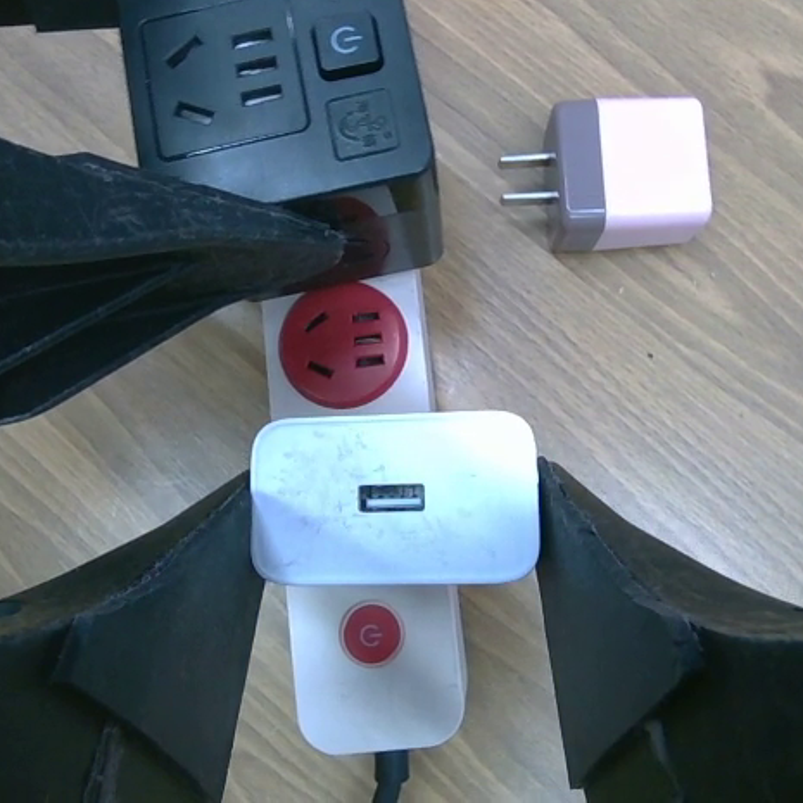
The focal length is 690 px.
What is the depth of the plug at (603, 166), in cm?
20.1
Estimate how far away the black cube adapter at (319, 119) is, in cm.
13.8
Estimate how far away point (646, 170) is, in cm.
19.7
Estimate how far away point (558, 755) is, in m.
0.204
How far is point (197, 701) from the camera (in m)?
0.104
